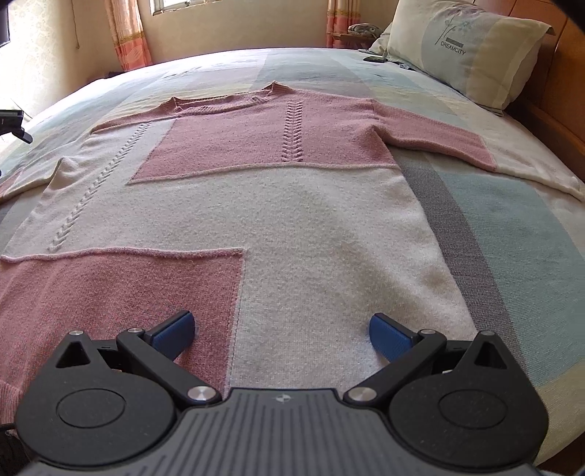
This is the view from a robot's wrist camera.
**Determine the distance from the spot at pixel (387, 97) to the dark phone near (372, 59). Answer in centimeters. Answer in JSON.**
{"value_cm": 67.9}

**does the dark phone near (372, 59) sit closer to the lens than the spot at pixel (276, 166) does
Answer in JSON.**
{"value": false}

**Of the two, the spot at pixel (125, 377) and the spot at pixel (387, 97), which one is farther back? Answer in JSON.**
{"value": "spot at pixel (387, 97)"}

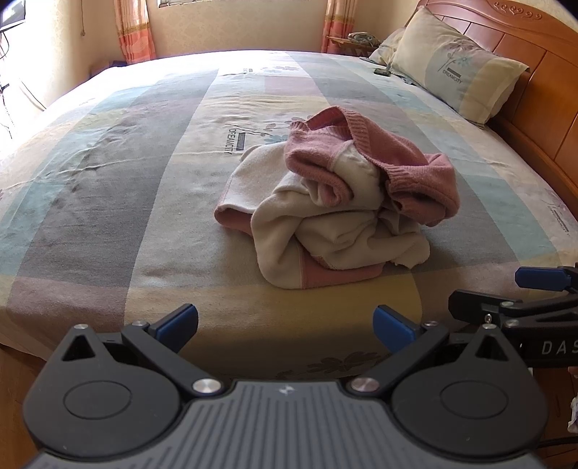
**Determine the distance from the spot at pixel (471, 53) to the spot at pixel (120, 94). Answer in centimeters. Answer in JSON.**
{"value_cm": 128.1}

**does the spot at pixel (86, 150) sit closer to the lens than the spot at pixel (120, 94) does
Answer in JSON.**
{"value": true}

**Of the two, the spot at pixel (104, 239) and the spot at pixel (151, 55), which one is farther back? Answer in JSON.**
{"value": "spot at pixel (151, 55)"}

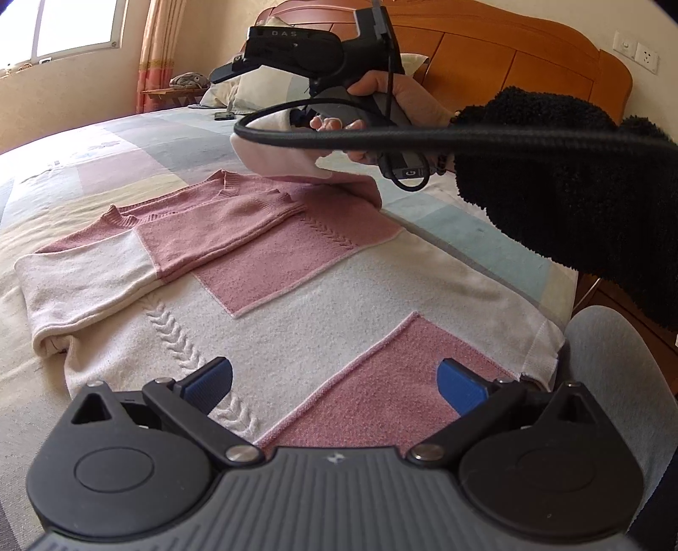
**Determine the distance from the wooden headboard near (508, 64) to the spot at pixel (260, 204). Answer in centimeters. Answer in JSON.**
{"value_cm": 83.5}

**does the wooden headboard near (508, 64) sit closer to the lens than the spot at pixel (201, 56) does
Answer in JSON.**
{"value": true}

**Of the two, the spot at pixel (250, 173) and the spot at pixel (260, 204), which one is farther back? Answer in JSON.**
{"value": "spot at pixel (250, 173)"}

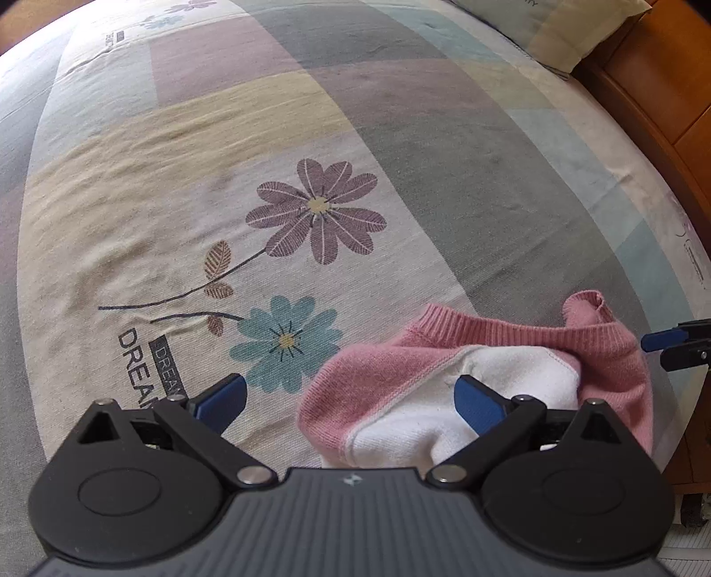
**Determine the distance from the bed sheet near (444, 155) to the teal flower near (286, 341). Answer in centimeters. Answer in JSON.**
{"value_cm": 22.9}

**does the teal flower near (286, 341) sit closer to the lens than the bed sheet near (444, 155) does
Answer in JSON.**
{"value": true}

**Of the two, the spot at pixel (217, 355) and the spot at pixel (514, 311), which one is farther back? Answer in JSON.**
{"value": "spot at pixel (514, 311)"}

